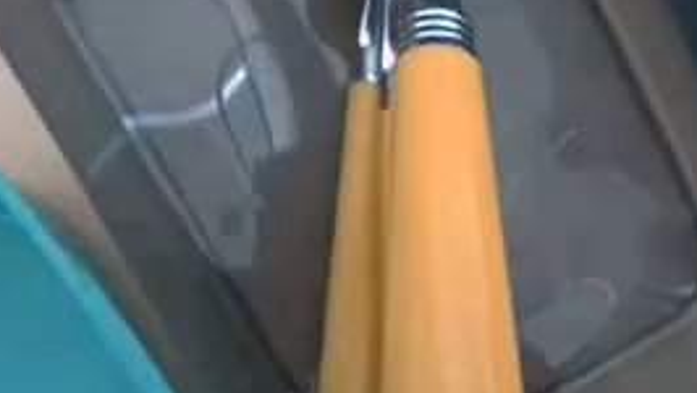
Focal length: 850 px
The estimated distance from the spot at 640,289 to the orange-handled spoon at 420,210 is 14 centimetres.
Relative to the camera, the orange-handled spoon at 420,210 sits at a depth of 11 centimetres.
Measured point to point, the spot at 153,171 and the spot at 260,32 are 4 centimetres apart.
